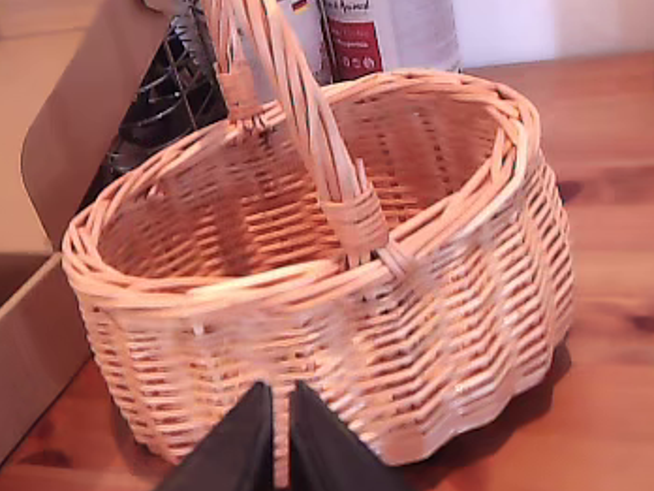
Find the distance between the surface at <619, 473> and the camera. Answer in centimetres. Just the number. Answer: 34.9
the depth at the surface at <55, 47> (centimetres)? Just the number. Answer: 60.0
If you measured from the camera, would the surface at <630, 108> or the woven basket seen at <312, 283> be closer? Answer: woven basket seen at <312, 283>
